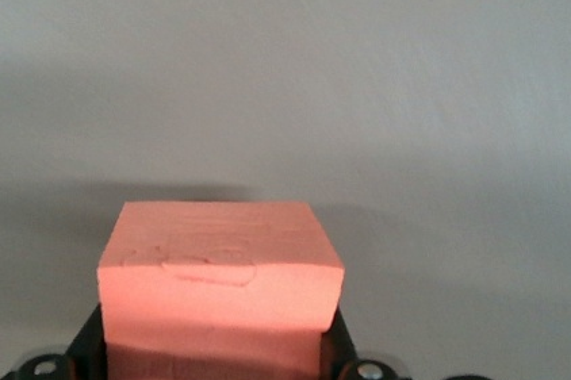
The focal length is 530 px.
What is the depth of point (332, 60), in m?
0.221
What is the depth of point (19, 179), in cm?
21.8
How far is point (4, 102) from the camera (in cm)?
21.5
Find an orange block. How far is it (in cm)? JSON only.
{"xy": [219, 292], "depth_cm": 13.2}
